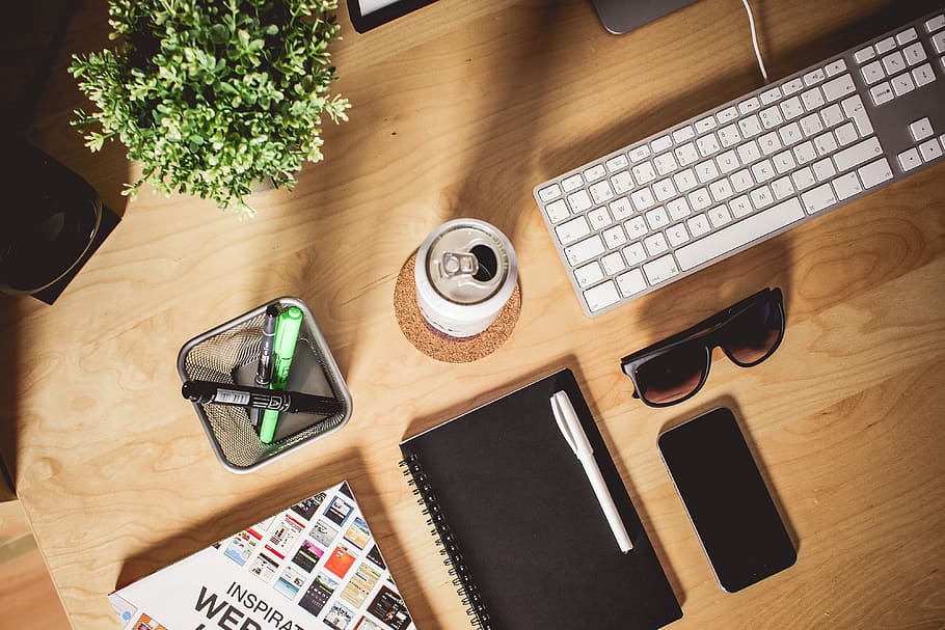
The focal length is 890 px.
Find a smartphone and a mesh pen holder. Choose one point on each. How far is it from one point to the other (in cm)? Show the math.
Smartphone: pixel (727, 500), depth ≈ 66.4 cm
Mesh pen holder: pixel (240, 370), depth ≈ 63.5 cm
Offset in the image plane ≈ 37.1 cm
Depth offset = 66.4 − 63.5 = 2.9 cm
Distance = √(offset in the image plane² + depth offset²) = √(37.1² + 2.9²) = 37.2 cm
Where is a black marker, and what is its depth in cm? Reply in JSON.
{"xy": [258, 398], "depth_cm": 57.8}
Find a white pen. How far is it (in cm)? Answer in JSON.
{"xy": [589, 464], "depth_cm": 62.9}
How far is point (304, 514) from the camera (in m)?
0.637
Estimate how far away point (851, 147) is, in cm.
65.9
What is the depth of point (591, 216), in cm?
64.6
